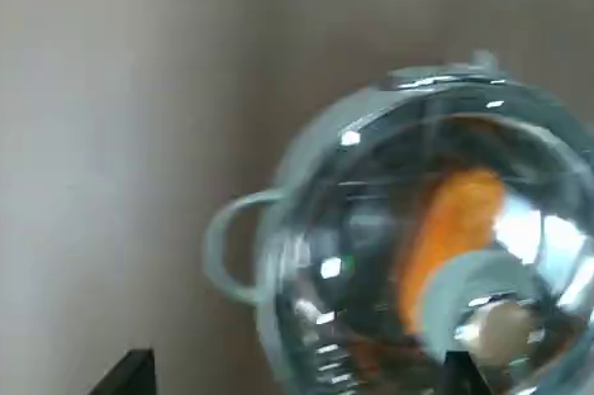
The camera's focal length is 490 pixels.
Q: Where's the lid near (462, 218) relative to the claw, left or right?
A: right
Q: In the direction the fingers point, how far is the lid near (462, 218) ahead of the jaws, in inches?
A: 8.0 inches
